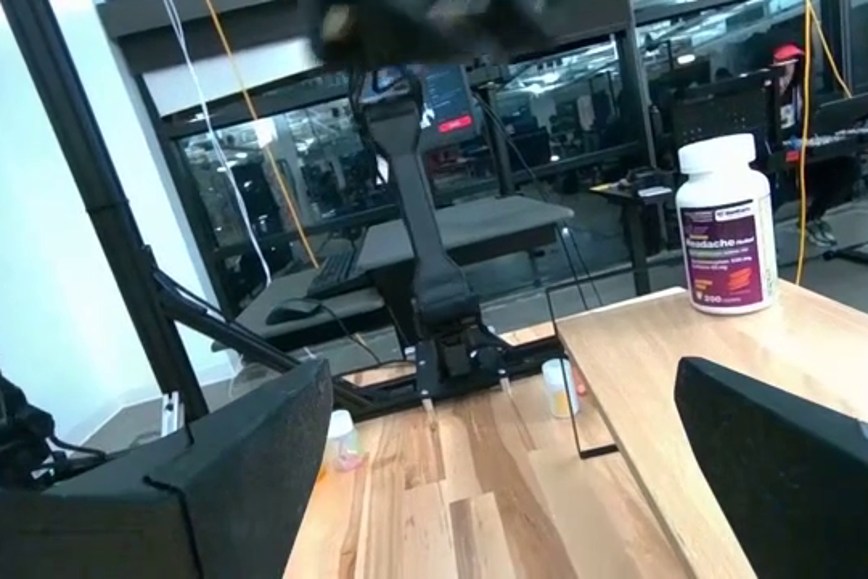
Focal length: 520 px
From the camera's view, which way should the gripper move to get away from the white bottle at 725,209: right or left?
left
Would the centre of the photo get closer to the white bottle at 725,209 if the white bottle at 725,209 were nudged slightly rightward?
no
